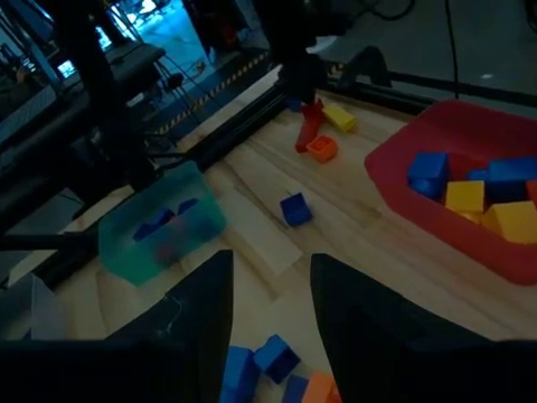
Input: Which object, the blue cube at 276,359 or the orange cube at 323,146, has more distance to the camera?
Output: orange cube
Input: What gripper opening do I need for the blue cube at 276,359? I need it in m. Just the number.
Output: 0.034
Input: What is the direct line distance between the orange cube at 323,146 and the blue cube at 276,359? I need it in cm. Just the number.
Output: 31.2
